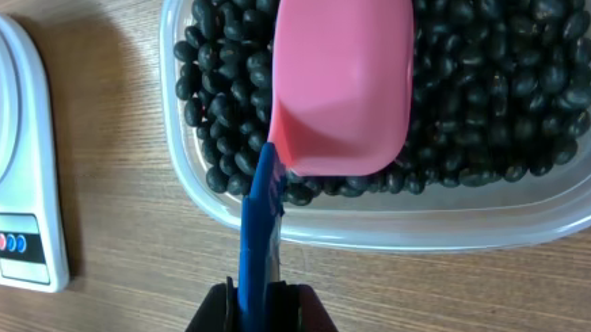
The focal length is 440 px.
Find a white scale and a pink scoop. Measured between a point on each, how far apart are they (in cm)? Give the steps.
White scale: at (0, 218), depth ≈ 33.9 cm
Pink scoop: at (343, 42), depth ≈ 12.8 cm
Offset in the image plane ≈ 24.4 cm
Depth offset = 33.9 − 12.8 = 21.1 cm
Distance = √(offset in the image plane² + depth offset²) = √(24.4² + 21.1²) = 32.3 cm
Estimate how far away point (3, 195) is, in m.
0.331
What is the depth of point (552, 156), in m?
0.144
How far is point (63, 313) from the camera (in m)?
0.343
